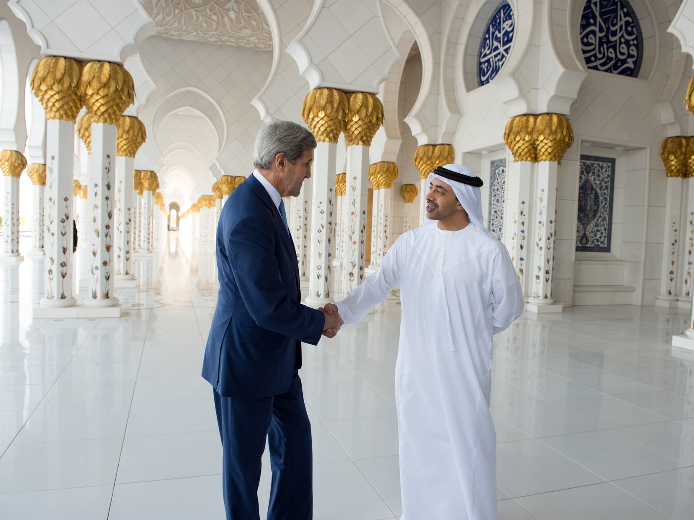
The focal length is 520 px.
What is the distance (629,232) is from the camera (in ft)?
25.0

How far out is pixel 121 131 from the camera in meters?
7.90

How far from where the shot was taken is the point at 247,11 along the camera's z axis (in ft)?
33.4

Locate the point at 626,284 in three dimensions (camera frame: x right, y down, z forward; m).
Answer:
(4.21, 0.37, 7.76)

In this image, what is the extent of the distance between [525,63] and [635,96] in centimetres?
195

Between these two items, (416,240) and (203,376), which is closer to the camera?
(203,376)

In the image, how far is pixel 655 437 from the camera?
263 centimetres

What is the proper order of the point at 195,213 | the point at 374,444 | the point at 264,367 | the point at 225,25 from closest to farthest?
the point at 264,367
the point at 374,444
the point at 225,25
the point at 195,213

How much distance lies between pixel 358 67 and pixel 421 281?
185 inches

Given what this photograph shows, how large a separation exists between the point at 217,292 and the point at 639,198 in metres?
6.44

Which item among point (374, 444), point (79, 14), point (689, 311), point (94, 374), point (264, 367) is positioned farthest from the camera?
point (689, 311)

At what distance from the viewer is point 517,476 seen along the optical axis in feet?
7.04

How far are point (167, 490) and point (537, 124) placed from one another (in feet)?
20.3

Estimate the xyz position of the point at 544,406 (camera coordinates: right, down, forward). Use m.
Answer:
(1.16, 0.86, 3.04)

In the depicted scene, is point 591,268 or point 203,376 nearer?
point 203,376

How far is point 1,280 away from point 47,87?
4.13 m

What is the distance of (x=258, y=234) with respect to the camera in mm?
1364

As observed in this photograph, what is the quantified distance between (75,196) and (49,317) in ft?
54.9

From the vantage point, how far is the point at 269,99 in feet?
23.8

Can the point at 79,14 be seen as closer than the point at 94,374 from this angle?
No

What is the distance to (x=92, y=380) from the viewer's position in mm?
3205

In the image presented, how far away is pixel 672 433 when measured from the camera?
8.80ft

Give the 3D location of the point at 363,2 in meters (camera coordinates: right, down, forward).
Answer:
(0.18, -2.85, 5.71)
